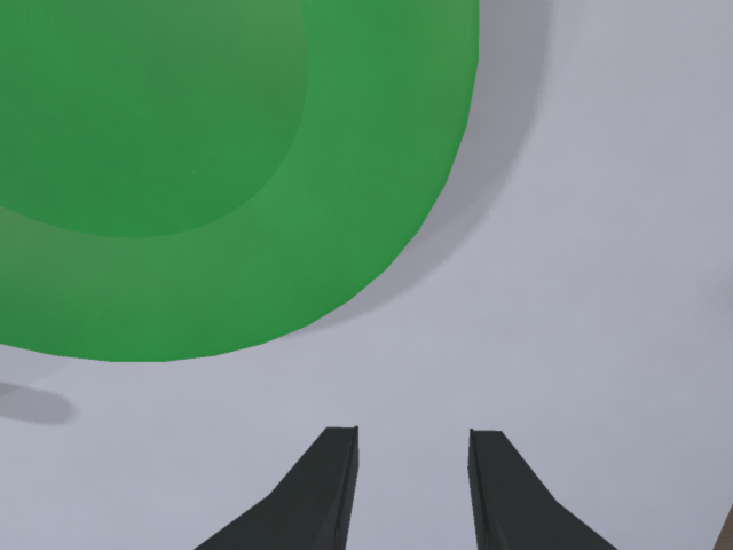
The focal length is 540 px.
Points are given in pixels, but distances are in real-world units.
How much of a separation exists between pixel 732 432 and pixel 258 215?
300mm

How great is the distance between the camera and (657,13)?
6.46 inches

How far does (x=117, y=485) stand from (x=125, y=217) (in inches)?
7.03

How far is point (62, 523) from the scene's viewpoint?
326 mm

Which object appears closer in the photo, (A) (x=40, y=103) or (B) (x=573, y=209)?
(A) (x=40, y=103)

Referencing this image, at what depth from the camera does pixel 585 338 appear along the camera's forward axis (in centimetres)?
25.2

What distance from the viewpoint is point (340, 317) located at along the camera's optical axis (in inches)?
9.36

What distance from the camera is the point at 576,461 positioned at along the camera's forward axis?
316mm

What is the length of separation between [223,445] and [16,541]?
15.4 cm

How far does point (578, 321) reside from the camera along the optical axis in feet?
0.804

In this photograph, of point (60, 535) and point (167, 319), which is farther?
point (60, 535)

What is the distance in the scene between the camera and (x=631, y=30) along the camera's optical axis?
16.7 cm

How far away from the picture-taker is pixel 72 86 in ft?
0.561

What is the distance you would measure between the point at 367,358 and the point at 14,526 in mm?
236

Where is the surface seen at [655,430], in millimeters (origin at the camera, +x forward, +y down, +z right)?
(301, 90, 167)

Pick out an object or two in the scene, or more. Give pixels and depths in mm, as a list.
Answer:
- plate (179, 164): 187 mm

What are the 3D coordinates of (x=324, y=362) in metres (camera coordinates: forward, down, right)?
(0.255, 0.041, -0.019)

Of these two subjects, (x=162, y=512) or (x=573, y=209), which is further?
(x=162, y=512)
